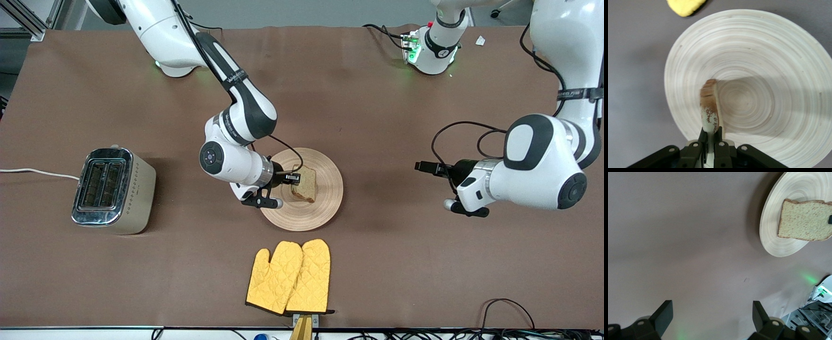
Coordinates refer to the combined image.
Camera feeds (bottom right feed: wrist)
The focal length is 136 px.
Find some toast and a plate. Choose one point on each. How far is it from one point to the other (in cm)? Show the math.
Toast: at (804, 219), depth ~ 41.6 cm
Plate: at (776, 238), depth ~ 45.2 cm
Difference in the image plane ~ 9.1 cm
Depth difference = 45.2 - 41.6 = 3.6 cm
Straight-line distance = sqrt(difference in the image plane**2 + depth difference**2) = sqrt(9.1**2 + 3.6**2) = 9.8 cm
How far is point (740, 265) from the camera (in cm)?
48.2
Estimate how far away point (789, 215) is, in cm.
41.6
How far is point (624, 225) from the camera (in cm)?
27.3
